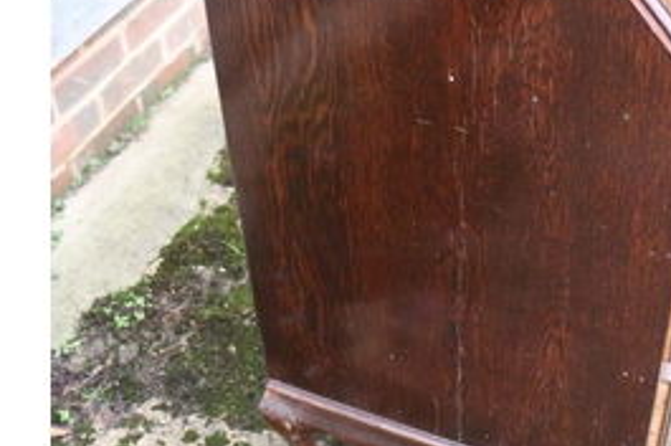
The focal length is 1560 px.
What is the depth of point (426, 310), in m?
2.129
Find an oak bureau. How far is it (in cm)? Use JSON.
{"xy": [489, 34], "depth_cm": 188.1}
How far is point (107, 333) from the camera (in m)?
2.649
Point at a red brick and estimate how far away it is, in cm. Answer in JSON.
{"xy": [84, 72], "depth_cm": 288.4}
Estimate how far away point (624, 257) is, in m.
1.965
